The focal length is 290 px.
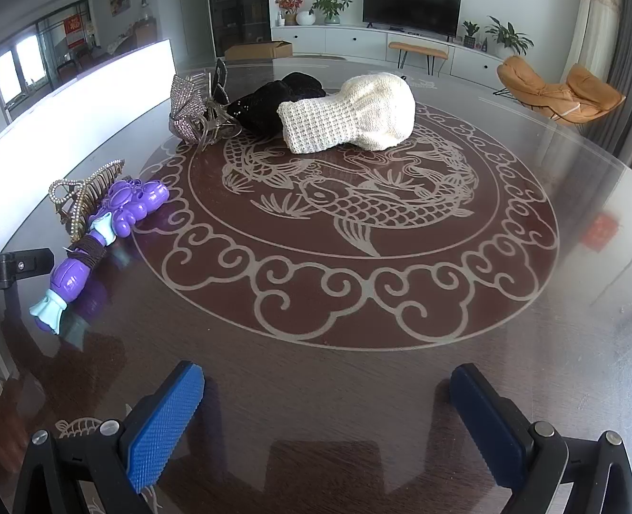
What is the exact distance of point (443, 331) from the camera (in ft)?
0.40

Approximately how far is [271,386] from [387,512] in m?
0.07

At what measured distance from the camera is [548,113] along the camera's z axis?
3.866 ft

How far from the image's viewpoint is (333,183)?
0.642 ft

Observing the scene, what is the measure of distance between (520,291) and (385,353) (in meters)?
0.09

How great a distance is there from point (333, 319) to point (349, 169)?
121mm

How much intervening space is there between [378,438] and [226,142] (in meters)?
0.25

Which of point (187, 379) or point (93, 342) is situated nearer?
point (187, 379)

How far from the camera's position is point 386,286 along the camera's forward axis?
5.51 inches

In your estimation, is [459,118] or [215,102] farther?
[459,118]

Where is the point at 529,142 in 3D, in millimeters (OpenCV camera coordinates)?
(261, -149, 272)

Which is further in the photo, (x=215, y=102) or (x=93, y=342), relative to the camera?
(x=215, y=102)

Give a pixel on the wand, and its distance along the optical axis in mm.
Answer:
(96, 244), 148 mm

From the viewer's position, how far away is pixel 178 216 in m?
0.18

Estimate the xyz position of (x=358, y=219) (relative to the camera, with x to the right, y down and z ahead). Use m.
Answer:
(0.025, -0.022, 0.171)

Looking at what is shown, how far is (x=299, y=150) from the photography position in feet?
0.70

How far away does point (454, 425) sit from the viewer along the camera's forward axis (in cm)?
9.4

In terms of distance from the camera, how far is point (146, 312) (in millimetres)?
132
